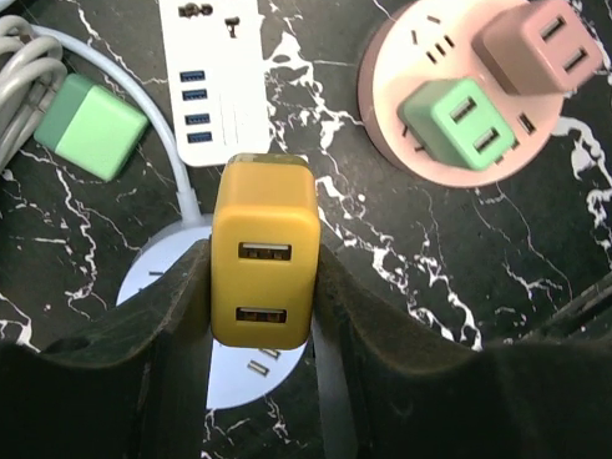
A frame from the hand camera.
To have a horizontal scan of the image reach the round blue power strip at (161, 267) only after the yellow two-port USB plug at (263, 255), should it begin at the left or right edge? right
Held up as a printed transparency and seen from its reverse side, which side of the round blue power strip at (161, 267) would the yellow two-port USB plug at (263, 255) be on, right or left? left
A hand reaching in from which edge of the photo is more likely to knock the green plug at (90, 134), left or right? left
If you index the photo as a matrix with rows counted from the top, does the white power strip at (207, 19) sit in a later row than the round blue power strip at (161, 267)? no
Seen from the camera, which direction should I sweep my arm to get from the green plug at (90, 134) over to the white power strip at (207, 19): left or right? right
